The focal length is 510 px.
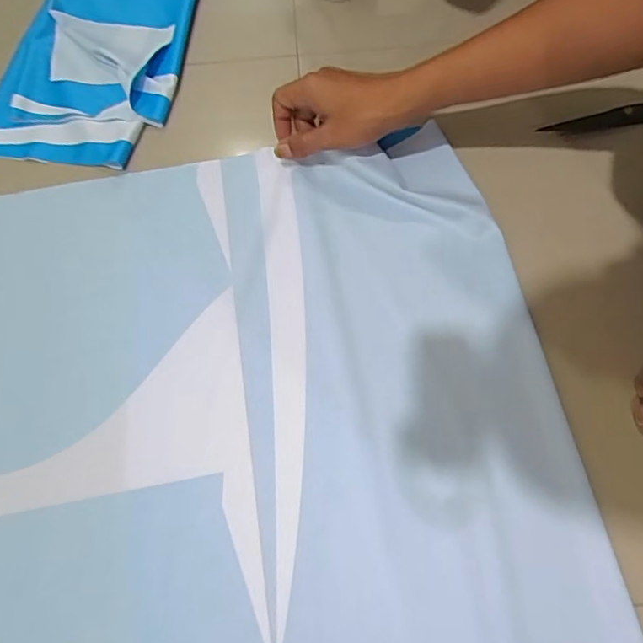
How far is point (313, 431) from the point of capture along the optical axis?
43.5 centimetres

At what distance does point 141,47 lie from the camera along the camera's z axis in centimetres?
60.5

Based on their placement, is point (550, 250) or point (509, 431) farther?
point (550, 250)

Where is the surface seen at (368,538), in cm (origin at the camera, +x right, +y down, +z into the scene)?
(3.8, 17.1, 40.5)

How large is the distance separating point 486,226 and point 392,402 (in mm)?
199

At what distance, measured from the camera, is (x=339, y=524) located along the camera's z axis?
0.41 meters

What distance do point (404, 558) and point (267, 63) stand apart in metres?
0.55

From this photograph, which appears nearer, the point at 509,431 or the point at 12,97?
the point at 509,431

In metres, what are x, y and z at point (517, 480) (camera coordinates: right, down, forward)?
(0.161, 0.131, 0.411)

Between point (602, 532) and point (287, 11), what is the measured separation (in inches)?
25.83

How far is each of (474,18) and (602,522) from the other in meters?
0.57

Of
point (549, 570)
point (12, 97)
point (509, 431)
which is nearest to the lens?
point (549, 570)

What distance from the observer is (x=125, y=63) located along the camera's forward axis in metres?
0.58

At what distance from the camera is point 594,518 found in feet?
1.29

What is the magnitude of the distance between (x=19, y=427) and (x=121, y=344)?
106 millimetres

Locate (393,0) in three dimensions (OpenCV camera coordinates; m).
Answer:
(0.091, -0.405, 0.622)

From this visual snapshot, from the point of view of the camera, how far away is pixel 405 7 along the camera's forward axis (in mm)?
619

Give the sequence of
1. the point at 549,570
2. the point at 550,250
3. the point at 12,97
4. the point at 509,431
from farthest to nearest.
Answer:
the point at 12,97
the point at 550,250
the point at 509,431
the point at 549,570

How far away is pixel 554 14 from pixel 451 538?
41.7cm

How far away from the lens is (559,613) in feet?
1.23

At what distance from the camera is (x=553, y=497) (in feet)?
1.32

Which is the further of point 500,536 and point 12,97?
point 12,97

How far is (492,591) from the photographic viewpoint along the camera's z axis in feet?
1.26
